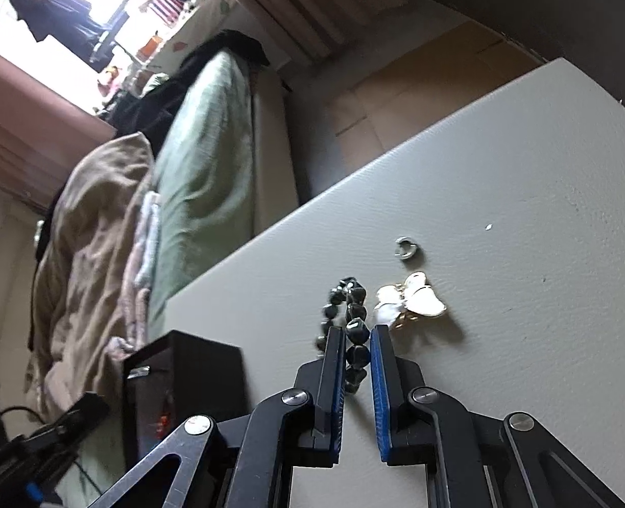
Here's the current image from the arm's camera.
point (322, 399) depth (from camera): 7.7 cm
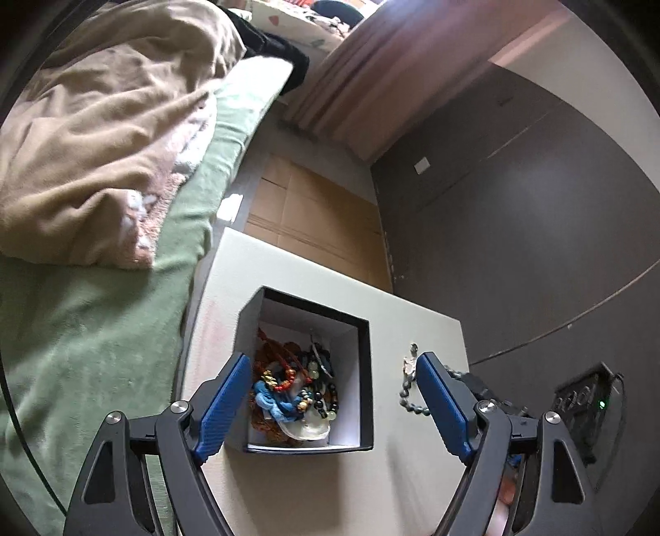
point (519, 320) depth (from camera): 61.0 cm
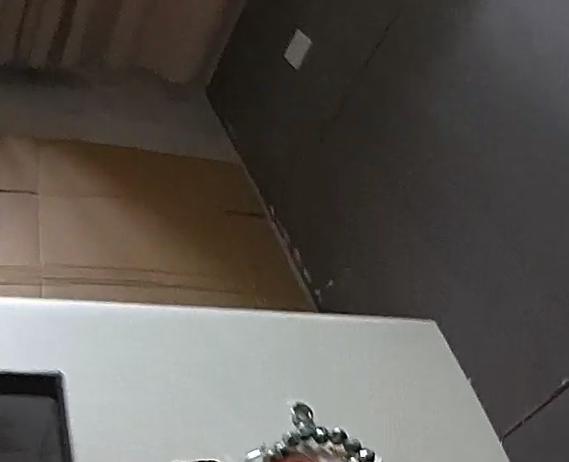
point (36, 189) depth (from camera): 100.2 cm
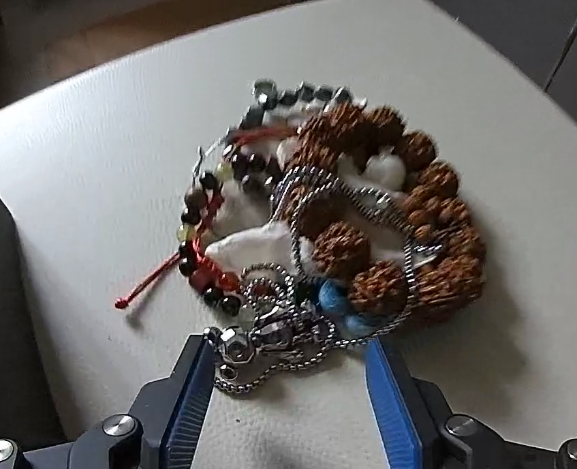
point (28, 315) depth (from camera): 14.0 cm
